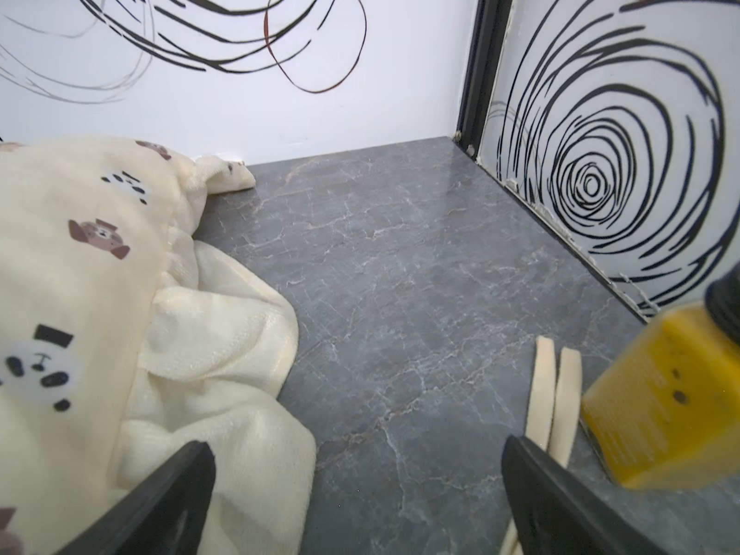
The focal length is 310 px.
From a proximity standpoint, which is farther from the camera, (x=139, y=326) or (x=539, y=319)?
(x=539, y=319)

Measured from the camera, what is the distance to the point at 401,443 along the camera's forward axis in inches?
6.86

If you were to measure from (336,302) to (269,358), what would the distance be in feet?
0.22

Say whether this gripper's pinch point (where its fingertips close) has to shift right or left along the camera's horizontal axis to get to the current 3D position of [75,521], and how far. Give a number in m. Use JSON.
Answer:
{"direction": "left", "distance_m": 0.098}

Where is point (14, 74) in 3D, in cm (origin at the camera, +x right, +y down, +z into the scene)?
(-39.2, -20.8, 32.7)

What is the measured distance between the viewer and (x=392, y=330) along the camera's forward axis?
0.23m

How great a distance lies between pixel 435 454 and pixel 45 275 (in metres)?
0.20

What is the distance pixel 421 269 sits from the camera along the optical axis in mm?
271

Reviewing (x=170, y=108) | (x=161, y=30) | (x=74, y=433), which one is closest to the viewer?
(x=74, y=433)

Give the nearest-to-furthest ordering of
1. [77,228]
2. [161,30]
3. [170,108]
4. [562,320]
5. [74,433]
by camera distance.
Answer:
[74,433] → [77,228] → [562,320] → [161,30] → [170,108]

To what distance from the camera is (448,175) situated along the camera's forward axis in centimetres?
38.4

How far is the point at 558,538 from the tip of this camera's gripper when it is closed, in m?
0.05

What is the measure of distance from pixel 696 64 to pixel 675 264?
0.13 metres

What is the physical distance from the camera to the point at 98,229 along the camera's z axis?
0.570 feet

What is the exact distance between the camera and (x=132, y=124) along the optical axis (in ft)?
1.24

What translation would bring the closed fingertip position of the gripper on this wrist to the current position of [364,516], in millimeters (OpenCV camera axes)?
(0, 58, 57)

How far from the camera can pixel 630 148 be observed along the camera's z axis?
0.27 meters

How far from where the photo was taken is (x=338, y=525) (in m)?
0.15

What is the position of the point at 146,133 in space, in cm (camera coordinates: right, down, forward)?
(-28.6, -17.2, 38.7)

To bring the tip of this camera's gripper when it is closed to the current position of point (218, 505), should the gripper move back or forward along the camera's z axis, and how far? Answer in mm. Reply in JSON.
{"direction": "forward", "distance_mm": 37}

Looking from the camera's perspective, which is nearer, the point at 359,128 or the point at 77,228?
the point at 77,228

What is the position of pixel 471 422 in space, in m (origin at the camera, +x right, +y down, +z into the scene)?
(0.058, 0.078, 0.182)

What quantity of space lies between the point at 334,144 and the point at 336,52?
10.4 cm

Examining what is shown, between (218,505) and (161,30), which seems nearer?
(218,505)

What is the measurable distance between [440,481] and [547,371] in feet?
0.31

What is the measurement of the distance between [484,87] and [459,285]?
0.31 m

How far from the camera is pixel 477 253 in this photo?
284 millimetres
